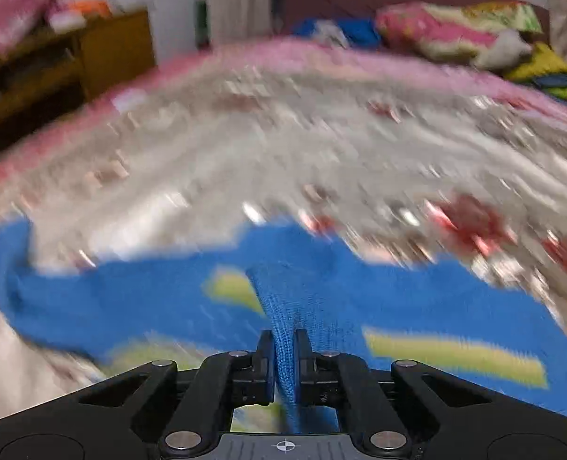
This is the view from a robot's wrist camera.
depth reading for point (x=247, y=288) (centimeters) ... 25
relative depth point (x=425, y=179) wrt point (x=237, y=249) (centimeters) ... 12
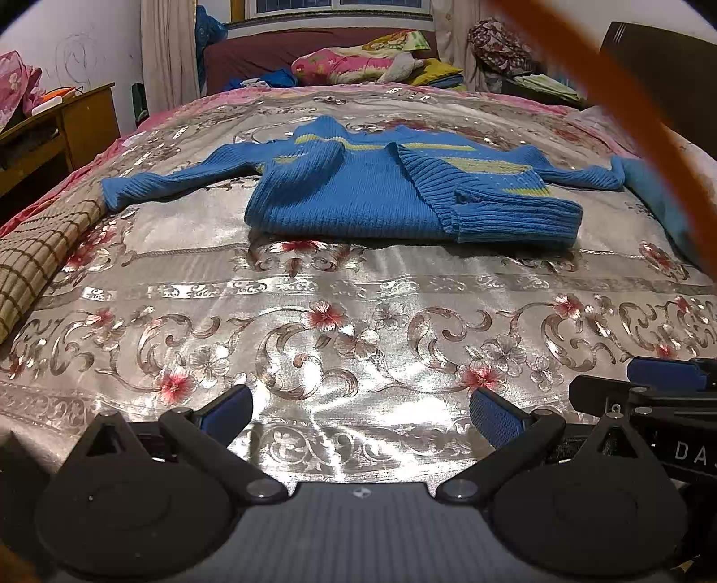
depth reading for point (x=262, y=84) (centimeters) ... 152
relative depth point (x=250, y=105) wrt point (x=278, y=419) (centimeters) ... 61
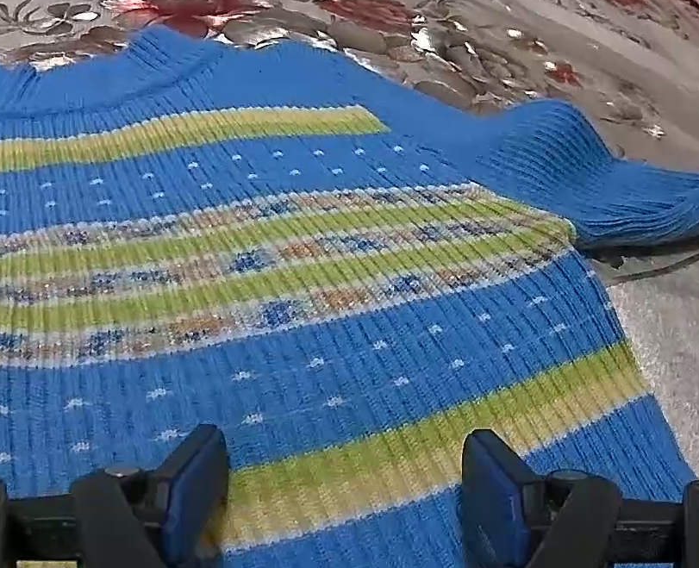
depth reading for point (x=252, y=503) (centimeters) ... 16
relative depth point (x=390, y=265) wrt point (x=63, y=268) (centimeters) ... 3
